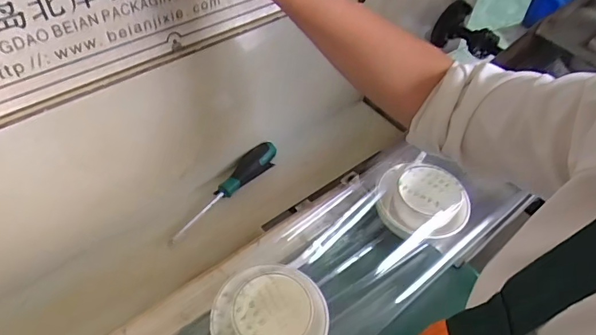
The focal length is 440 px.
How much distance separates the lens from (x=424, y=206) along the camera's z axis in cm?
49.6

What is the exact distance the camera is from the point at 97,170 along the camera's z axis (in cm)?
50.6

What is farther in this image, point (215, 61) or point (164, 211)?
point (164, 211)

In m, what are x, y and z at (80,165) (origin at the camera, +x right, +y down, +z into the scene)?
(-0.239, -0.002, 0.482)

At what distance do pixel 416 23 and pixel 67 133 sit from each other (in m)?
0.745

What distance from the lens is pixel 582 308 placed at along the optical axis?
8.82 inches

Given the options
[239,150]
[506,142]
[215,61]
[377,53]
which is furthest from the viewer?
[239,150]

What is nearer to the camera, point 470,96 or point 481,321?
point 481,321

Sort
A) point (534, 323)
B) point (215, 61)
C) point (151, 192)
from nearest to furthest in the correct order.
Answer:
point (534, 323) → point (215, 61) → point (151, 192)

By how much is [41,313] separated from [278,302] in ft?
1.065

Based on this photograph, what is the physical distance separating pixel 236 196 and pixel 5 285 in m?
0.296

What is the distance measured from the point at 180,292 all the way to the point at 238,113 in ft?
0.822

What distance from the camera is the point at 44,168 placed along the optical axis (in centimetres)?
44.9

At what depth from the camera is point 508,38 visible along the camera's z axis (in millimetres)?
2355

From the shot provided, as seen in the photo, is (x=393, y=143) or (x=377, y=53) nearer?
(x=377, y=53)

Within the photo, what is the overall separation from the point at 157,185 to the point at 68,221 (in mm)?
116

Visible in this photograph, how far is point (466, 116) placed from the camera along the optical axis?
14.62 inches

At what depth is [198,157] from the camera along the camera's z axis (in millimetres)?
613

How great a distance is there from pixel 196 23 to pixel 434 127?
0.266 metres

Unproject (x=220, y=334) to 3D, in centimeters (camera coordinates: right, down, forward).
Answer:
(-6.9, 14.9, 39.3)

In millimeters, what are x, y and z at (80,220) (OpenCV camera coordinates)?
(-262, 64, 529)

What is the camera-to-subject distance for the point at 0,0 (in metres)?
0.346

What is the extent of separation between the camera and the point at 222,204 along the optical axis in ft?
1.994
